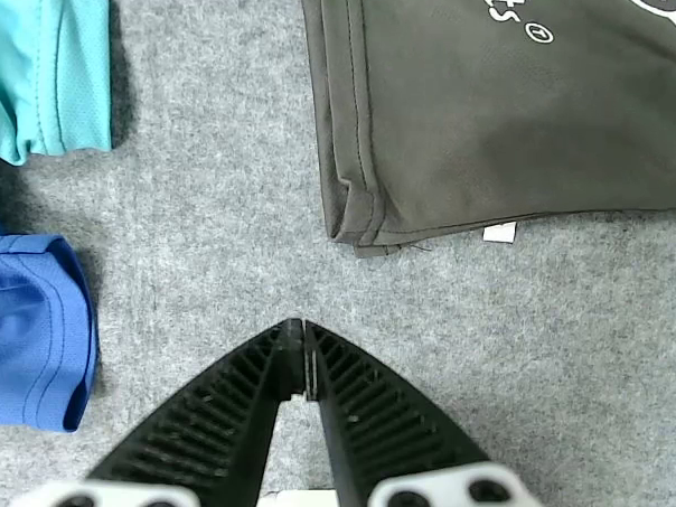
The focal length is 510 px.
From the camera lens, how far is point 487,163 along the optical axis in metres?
0.226

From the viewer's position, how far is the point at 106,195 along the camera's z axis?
0.745 feet

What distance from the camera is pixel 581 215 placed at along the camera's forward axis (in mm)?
230

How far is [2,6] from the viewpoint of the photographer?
0.639ft

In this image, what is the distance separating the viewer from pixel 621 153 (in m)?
0.224

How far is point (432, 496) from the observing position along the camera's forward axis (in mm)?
75

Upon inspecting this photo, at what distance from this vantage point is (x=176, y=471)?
0.083m

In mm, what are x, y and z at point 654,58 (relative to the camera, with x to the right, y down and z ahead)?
(133, -82, 218)

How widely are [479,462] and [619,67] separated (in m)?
0.201

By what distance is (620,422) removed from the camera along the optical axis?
246 millimetres

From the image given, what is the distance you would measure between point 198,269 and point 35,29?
0.376ft

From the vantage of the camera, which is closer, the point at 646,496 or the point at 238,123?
the point at 238,123

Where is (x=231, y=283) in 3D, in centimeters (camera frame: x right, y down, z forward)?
(-4.9, 1.4, 23.4)

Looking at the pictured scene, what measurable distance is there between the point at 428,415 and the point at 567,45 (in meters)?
0.188

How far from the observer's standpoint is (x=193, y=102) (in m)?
0.220

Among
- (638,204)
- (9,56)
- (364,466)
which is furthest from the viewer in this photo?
(638,204)

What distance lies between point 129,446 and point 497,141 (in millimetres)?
191

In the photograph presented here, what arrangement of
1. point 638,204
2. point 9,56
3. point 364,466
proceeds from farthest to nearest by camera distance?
point 638,204, point 9,56, point 364,466

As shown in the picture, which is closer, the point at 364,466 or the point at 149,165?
the point at 364,466

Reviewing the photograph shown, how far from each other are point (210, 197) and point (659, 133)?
0.197 meters

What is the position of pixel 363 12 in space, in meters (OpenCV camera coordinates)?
(0.011, -0.101, 0.216)

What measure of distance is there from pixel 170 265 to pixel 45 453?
116mm
